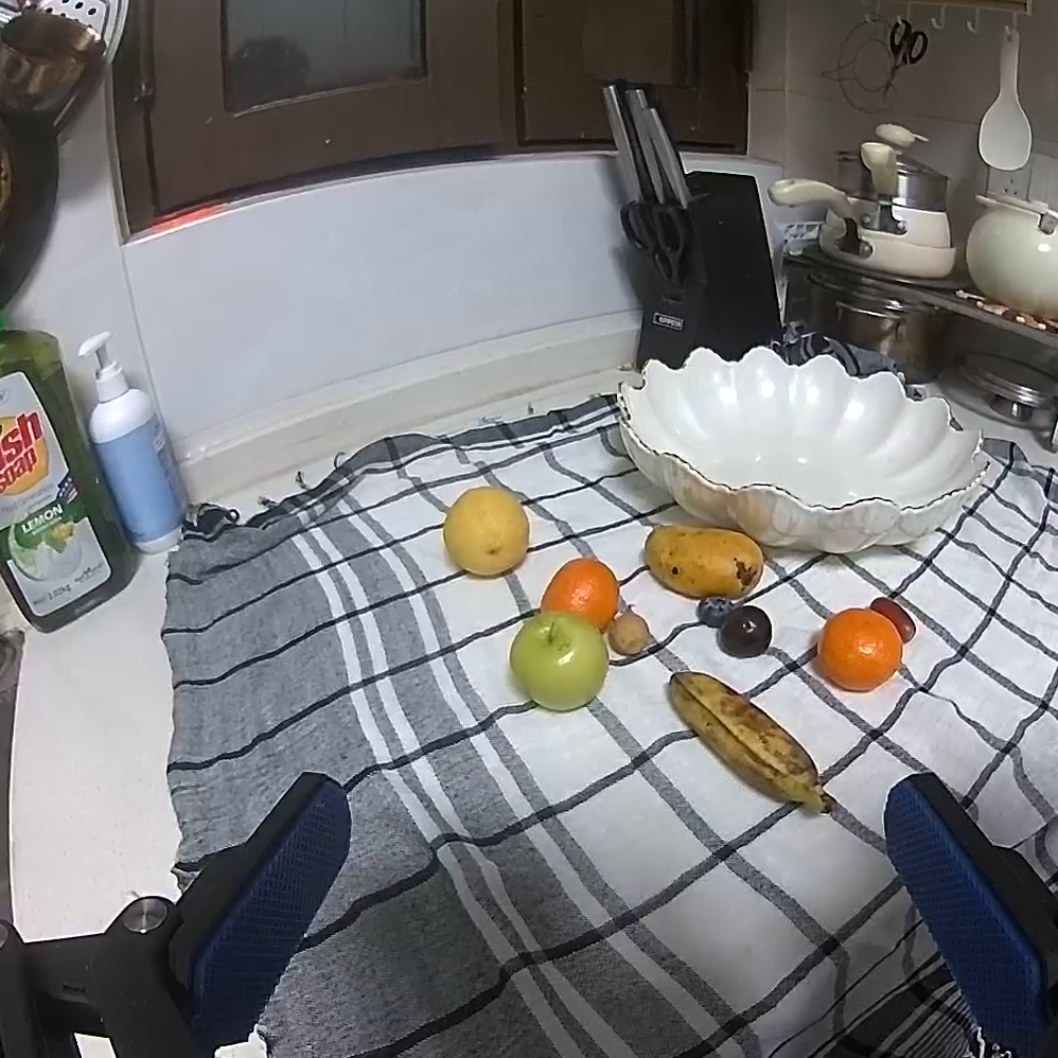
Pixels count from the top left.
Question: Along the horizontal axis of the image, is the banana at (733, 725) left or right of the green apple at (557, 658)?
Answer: right

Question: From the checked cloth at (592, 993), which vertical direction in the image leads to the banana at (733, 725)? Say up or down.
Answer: up

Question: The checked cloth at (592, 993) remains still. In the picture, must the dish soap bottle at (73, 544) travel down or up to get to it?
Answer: down

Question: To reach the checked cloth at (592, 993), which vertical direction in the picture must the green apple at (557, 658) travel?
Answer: down

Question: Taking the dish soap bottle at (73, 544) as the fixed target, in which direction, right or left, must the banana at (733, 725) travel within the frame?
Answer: left

